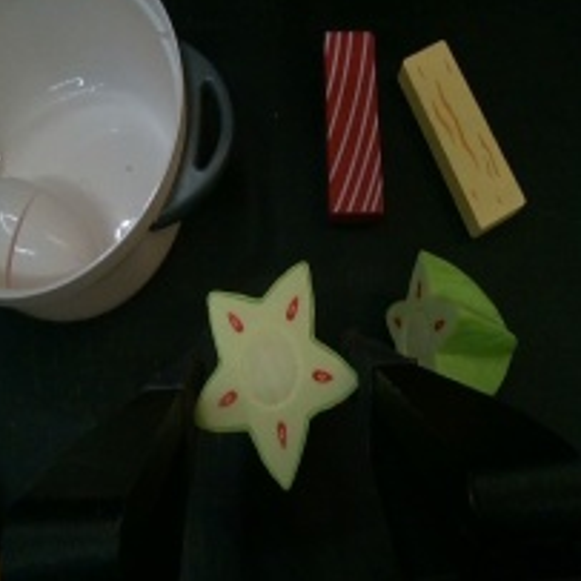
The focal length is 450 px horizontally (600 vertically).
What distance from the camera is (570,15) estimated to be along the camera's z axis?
24.3 cm

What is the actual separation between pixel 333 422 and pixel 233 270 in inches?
2.68

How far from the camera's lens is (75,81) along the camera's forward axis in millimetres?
207

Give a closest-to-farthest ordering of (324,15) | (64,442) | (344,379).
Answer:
1. (344,379)
2. (64,442)
3. (324,15)

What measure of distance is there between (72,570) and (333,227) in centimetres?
16.5

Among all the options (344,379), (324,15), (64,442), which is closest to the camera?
(344,379)

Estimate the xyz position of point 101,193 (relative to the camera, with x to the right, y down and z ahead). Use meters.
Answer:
(-0.088, -0.034, 0.204)

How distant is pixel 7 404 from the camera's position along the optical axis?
0.189 metres

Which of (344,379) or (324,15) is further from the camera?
(324,15)

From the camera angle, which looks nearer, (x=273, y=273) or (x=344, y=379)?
(x=344, y=379)

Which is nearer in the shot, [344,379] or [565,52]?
[344,379]

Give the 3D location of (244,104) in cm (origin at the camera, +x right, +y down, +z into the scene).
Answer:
(-2.3, -7.0, 22.4)

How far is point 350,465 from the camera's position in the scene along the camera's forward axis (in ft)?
0.633

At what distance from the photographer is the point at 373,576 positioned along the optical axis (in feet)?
0.606

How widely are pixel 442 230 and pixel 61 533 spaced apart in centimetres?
18.9

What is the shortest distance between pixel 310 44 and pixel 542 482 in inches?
7.85

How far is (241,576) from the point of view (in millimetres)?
182

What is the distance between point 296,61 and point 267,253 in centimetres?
7.9

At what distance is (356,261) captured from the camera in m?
0.211

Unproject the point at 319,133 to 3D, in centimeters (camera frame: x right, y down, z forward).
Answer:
(1.4, -5.8, 22.3)

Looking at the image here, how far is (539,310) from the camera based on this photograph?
0.691 ft

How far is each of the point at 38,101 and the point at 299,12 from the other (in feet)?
0.440

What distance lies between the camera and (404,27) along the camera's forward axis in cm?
23.7
